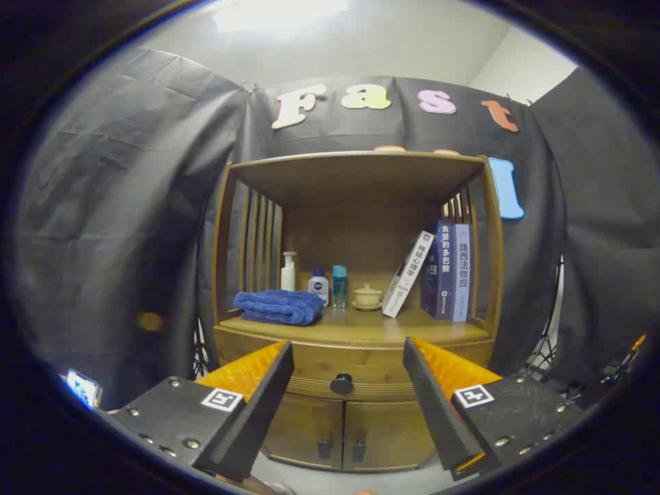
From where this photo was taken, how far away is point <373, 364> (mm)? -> I'd say 323 millimetres.
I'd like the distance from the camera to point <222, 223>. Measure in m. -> I'd estimate 0.426 metres.
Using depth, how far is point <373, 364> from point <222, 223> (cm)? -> roughly 41.9 centimetres
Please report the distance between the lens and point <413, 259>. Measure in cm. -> Looks like 52.0 centimetres.
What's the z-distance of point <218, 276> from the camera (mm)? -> Close to 408 millimetres.
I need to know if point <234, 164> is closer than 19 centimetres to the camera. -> No.
